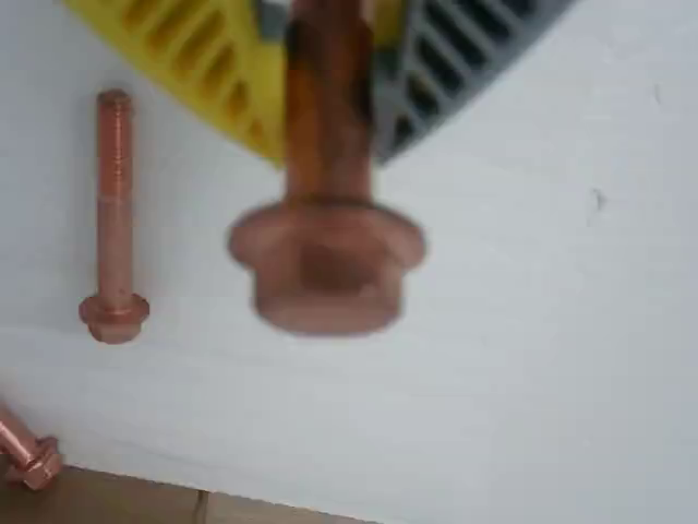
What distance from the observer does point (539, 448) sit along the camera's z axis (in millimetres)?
204

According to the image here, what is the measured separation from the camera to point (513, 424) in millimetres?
200

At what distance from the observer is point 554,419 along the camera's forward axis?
200 millimetres

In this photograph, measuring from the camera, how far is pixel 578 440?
203mm

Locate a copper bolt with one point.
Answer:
(327,257)

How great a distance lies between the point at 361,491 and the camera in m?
0.21

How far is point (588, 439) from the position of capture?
203 mm

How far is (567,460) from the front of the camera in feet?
0.67
